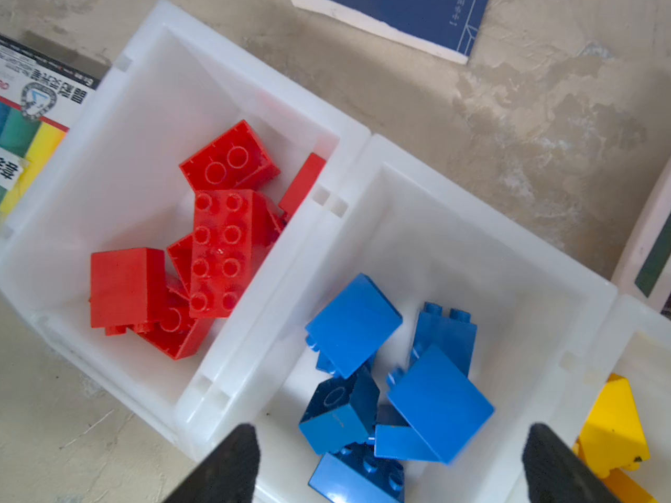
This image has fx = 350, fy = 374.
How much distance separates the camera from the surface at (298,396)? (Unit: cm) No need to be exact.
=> 23 centimeters.
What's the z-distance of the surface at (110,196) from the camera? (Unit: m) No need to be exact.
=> 0.21 meters.
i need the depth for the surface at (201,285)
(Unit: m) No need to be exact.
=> 0.20 meters.
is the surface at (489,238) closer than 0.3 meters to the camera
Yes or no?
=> Yes.
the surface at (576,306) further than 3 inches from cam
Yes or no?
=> Yes.
